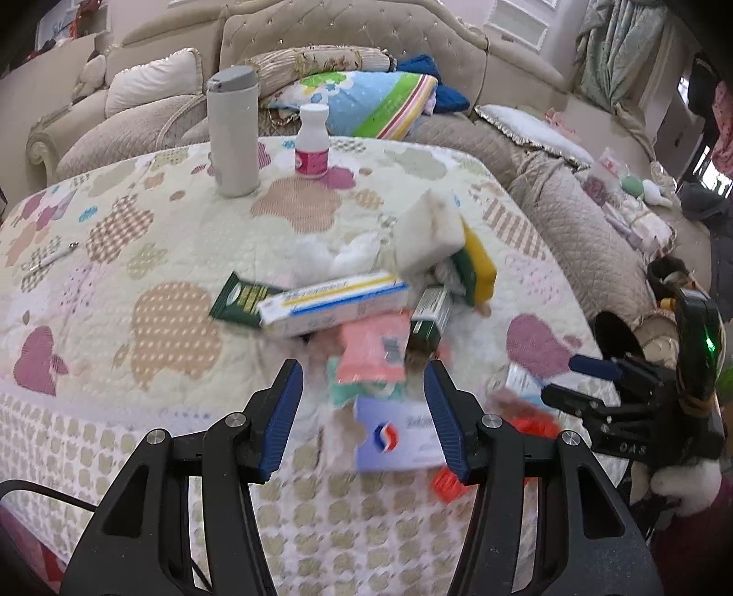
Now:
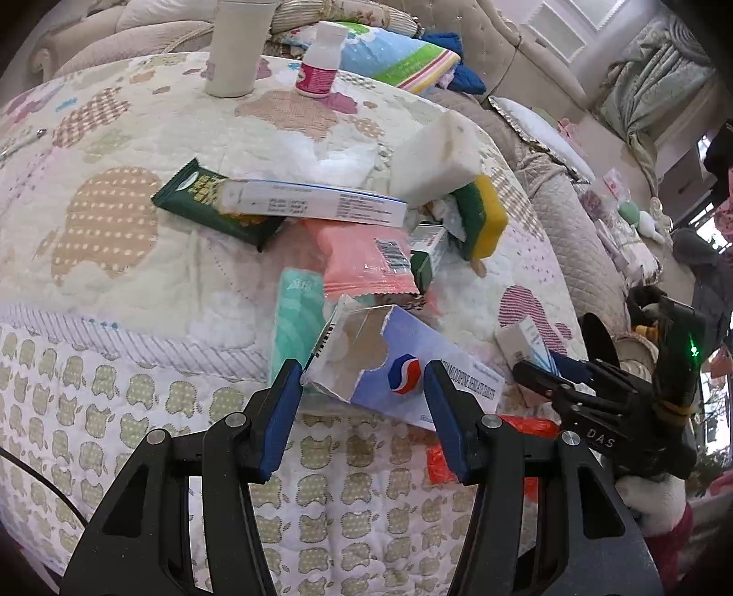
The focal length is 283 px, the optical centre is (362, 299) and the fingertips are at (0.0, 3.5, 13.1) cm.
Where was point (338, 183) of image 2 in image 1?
[354, 273]
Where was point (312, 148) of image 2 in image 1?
[326, 246]
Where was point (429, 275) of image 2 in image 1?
[436, 336]
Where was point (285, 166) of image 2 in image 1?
[308, 266]
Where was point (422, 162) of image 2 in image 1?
[416, 239]
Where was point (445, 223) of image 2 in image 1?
[446, 285]
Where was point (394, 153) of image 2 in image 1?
[395, 222]
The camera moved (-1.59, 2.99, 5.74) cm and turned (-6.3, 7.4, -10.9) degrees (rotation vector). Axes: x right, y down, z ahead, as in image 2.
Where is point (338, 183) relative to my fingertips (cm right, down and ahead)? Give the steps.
Match in image 1: (354, 273)
Lens distortion: too large to triangulate
Depth: about 19.3 cm
Right of the camera: about -1.8 cm
Down from the camera: about -8.4 cm
Offset = (right, down, depth) - fingertips = (-1.8, -8.4, 19.3) - (0.0, 3.5, 13.1) = (-1.8, -11.9, 6.2) cm
Between the fingers? no
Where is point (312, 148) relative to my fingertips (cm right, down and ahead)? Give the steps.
Match in image 1: (326, 246)
Lens distortion: too large to triangulate
Depth: about 18.9 cm
Right of the camera: about -3.8 cm
Down from the camera: about -11.4 cm
Offset = (right, down, depth) - fingertips = (-3.8, -11.4, 18.9) - (0.0, 3.5, 13.1) = (-3.8, -14.9, 5.8) cm
Between the fingers? no
